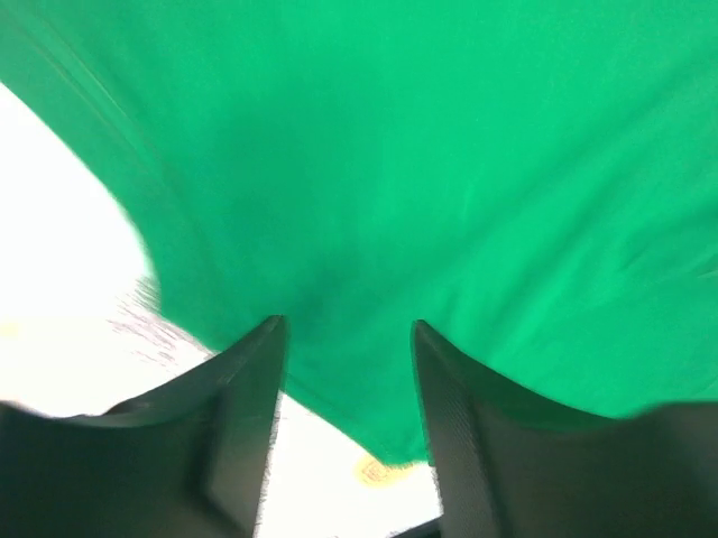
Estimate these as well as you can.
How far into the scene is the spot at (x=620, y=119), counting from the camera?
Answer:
17.2 cm
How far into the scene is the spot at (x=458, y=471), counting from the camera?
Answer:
8.3 cm
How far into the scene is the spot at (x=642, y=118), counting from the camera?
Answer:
17.3 cm
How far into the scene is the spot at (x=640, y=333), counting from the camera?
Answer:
22.0 cm
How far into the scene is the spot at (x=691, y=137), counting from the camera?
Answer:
17.8 cm
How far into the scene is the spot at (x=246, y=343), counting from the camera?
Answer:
11.5 cm
